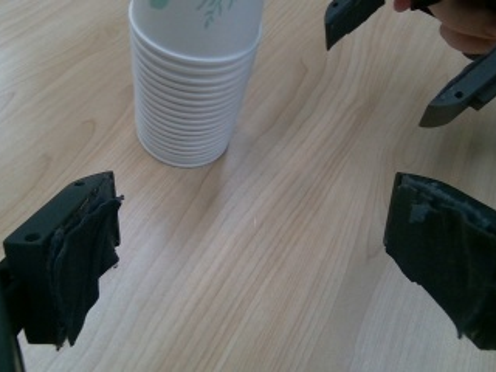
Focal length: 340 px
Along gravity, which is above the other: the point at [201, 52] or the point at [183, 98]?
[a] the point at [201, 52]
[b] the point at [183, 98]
[a] the point at [201, 52]
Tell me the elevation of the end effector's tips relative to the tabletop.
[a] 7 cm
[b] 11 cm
[b] 11 cm
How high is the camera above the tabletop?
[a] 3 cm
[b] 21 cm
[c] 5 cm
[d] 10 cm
[b] 21 cm
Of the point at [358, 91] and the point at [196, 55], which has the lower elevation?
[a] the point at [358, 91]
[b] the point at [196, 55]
[a] the point at [358, 91]
